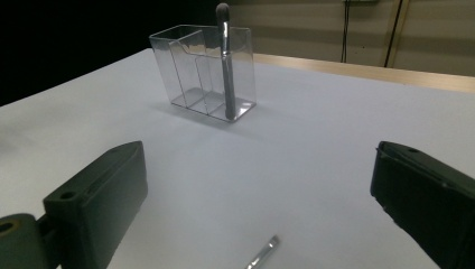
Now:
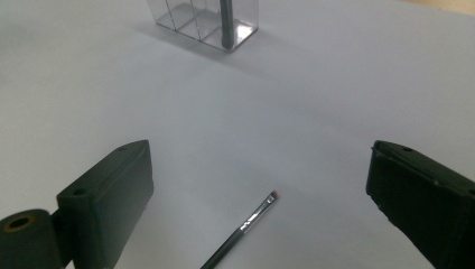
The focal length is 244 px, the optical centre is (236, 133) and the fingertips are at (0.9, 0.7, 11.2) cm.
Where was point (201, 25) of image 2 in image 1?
[208, 102]
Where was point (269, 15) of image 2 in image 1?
[264, 94]
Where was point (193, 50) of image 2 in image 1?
[201, 122]
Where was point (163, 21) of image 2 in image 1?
[176, 101]
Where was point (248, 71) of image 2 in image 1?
[248, 136]
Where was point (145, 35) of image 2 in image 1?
[161, 112]
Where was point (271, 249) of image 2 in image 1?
out of view
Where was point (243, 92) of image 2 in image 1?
[245, 152]
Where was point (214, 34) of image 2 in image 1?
[219, 109]
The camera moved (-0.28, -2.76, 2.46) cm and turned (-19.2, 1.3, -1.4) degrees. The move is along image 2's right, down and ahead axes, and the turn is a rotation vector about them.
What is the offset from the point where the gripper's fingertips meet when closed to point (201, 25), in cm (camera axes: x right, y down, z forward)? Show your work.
Same point in image 1: (208, 102)
Lens distortion: small, but the point shifts too little to triangulate reliably
Depth ≈ 25.7 cm
Right of the camera ≈ -3.8 cm
Down from the camera ≈ -11.5 cm
From the fingertips = (right, down, depth) - fingertips = (-3.8, -11.5, 25.7) - (0.9, 0.7, 11.2) = (-4.7, -12.2, 14.5) cm
Between the fingers? no
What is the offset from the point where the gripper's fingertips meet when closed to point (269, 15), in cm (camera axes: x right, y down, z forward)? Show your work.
Same point in image 1: (264, 94)
Lens distortion: small
Without the rotation = (264, 94) rotated by (19.2, -1.3, 1.4) degrees = (264, 3)
Parallax in y = 3 - 15 = -12 px
Pixels from centre = 3 - 133 = -130 px
Depth = (focal length · move down - pixels from centre · move ahead) / parallax = (244 · (-2.76) - (-130) · 2.46) / (-12) = (-673.44 - (-319.8)) / (-12) = -353.64 / (-12) = 29.5 cm
Right of the camera ≈ 3.9 cm
Down from the camera ≈ -14.4 cm
From the fingertips = (right, down, depth) - fingertips = (3.9, -14.4, 29.5) - (0.9, 0.7, 11.2) = (3.0, -15.1, 18.3) cm
Between the fingers? no
